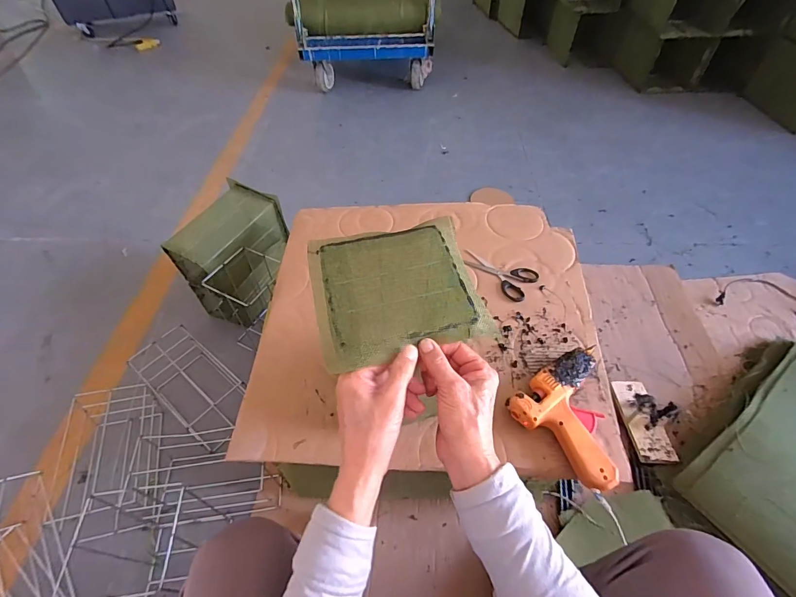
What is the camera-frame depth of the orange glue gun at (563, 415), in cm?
54.6
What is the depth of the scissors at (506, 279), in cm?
73.2
